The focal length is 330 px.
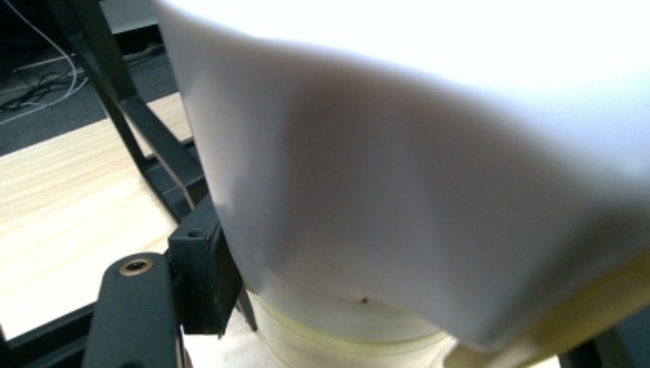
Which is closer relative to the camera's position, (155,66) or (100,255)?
(100,255)

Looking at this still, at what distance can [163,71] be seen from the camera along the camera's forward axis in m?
1.836

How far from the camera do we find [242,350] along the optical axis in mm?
205

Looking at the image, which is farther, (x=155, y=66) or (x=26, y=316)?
(x=155, y=66)

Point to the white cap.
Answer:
[399,144]

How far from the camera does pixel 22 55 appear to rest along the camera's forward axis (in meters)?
1.634

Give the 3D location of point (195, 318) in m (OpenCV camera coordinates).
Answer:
(-0.033, 0.034, 0.084)

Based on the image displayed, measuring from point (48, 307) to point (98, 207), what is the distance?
90 mm

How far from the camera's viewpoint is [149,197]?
0.981ft

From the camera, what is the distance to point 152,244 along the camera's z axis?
0.261m

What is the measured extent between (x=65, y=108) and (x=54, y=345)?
6.427ft

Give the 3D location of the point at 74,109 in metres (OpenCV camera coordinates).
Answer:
(-1.192, -0.355, 1.567)

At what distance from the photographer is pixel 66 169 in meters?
0.326

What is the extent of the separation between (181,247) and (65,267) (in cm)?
23.5

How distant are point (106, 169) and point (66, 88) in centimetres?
185.1

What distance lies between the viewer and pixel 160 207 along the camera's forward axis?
0.951 feet

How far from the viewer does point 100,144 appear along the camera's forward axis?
35.6 cm

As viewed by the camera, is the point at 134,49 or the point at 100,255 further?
the point at 134,49
